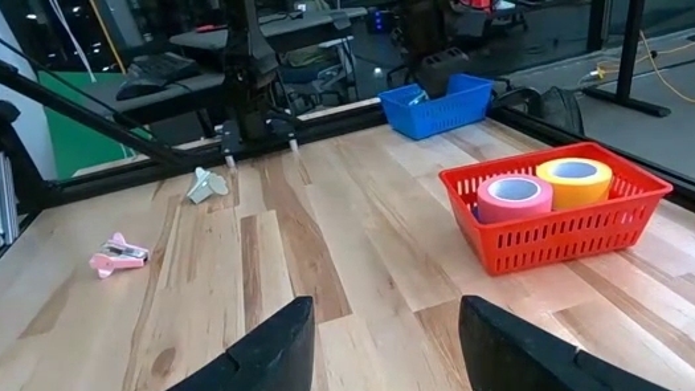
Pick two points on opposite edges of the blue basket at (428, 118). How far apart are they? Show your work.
True size ≈ 16.3 cm
Opposite edges: (388, 119), (490, 90)
Size in pixels = √((490 - 388)² + (119 - 90)²) = 106 px
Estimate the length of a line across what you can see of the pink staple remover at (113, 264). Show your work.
True size ≈ 4.7 cm
Opposite edges: (101, 277), (133, 245)
Size in pixels = √((133 - 101)² + (277 - 245)²) = 45 px
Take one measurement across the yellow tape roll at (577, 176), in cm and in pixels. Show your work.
True size ≈ 4.7 cm
Opposite edges: (552, 185), (610, 175)
Size in pixels = √((610 - 552)² + (185 - 175)²) = 59 px
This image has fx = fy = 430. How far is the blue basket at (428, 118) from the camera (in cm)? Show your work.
Depth = focal length · true size / size in pixels = 430 · 16.3 / 106 = 66.1 cm
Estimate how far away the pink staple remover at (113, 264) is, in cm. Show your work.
Depth = focal length · true size / size in pixels = 430 · 4.7 / 45 = 44.9 cm
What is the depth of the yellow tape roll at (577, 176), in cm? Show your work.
Depth = focal length · true size / size in pixels = 430 · 4.7 / 59 = 34.3 cm
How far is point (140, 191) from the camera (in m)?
0.675
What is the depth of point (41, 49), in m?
3.157
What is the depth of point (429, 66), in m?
0.554
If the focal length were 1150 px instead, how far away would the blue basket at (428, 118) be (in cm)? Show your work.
Depth = focal length · true size / size in pixels = 1150 · 16.3 / 106 = 176.8 cm
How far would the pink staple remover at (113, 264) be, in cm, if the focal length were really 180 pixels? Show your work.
Depth = focal length · true size / size in pixels = 180 · 4.7 / 45 = 18.8 cm
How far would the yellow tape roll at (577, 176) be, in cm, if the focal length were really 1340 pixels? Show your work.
Depth = focal length · true size / size in pixels = 1340 · 4.7 / 59 = 106.7 cm
